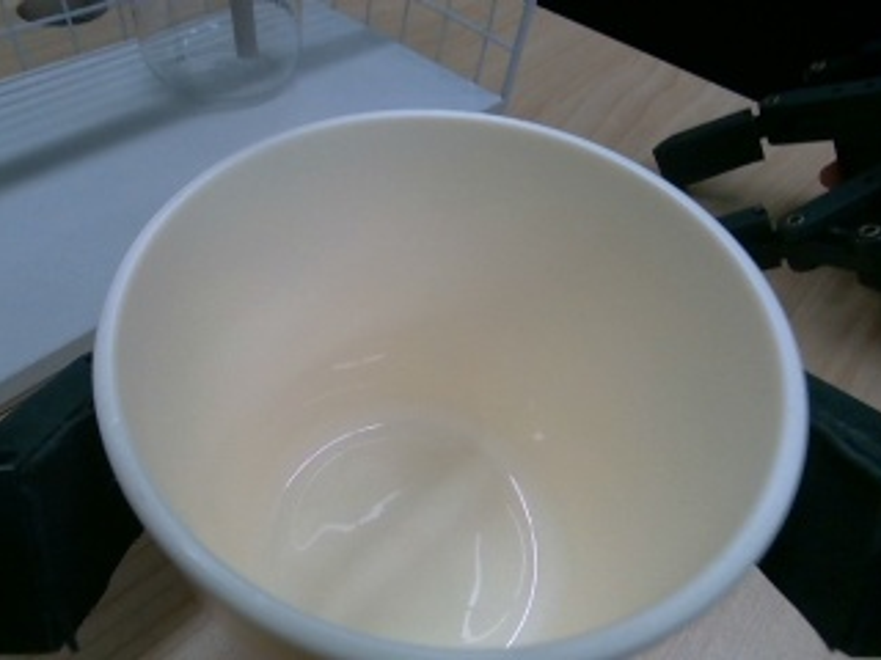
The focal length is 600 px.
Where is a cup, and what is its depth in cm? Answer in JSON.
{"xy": [450, 358], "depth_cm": 13.5}
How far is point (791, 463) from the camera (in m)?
0.064
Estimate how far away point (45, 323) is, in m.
0.185
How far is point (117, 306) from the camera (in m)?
0.074
